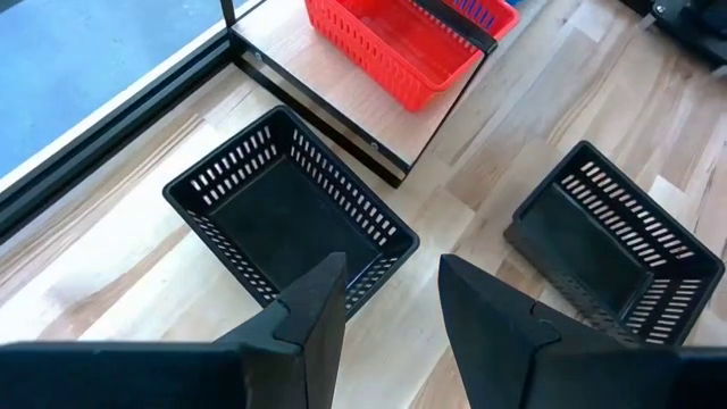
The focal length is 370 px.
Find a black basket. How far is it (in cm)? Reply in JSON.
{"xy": [289, 216], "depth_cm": 32.1}
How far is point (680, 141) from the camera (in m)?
0.420
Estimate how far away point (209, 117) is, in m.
0.342
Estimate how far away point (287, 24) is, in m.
0.332
